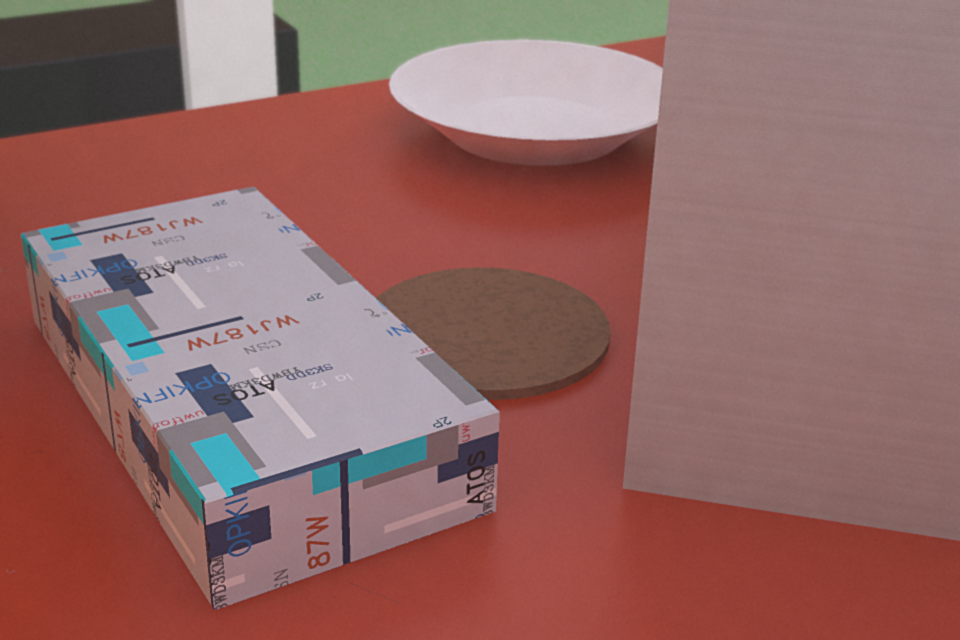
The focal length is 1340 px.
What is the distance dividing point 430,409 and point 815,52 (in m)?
0.143

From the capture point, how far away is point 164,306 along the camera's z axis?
0.433 metres

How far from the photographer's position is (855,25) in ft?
1.094

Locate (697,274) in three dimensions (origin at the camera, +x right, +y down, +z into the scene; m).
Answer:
(0.061, -0.013, 0.375)

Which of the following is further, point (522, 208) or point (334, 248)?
point (522, 208)

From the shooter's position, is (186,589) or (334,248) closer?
(186,589)

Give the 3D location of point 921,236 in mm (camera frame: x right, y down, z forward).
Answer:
(117, -22, 355)

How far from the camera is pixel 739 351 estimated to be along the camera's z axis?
1.260ft

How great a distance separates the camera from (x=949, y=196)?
349mm

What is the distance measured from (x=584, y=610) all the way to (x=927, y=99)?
16.2 cm

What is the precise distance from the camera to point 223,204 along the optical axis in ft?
1.649

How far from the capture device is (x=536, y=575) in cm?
37.9

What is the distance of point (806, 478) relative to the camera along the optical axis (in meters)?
0.399

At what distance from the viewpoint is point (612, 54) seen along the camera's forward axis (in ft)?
2.340

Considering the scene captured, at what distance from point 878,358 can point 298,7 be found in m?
3.529

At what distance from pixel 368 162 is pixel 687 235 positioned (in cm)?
29.3

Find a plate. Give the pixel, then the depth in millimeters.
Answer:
[532, 98], 708 millimeters

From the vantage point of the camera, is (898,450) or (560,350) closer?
(898,450)
